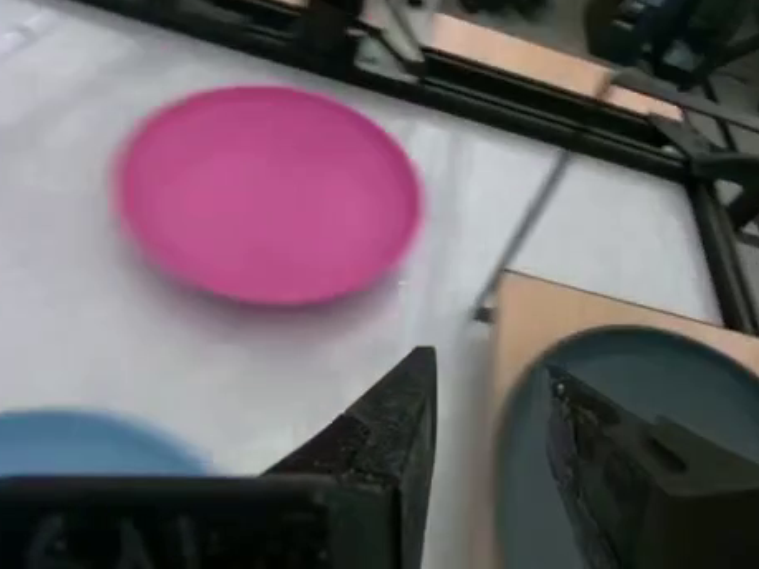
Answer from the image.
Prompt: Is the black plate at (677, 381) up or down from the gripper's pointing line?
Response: down

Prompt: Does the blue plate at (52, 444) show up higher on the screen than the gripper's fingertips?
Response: no

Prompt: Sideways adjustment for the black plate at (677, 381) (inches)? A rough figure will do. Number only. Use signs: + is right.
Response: +5

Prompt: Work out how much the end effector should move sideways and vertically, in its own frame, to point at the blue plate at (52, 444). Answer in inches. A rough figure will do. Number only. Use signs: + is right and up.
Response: [-6, -3]

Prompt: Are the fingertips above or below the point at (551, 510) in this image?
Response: above

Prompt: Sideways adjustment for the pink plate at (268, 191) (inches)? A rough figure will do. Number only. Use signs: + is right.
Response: -5

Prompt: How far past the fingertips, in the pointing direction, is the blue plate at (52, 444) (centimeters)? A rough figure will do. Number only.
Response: 8

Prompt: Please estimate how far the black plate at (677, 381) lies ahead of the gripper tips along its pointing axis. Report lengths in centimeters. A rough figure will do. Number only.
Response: 15

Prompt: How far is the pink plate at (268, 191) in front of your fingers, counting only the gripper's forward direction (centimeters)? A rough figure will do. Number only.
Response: 25

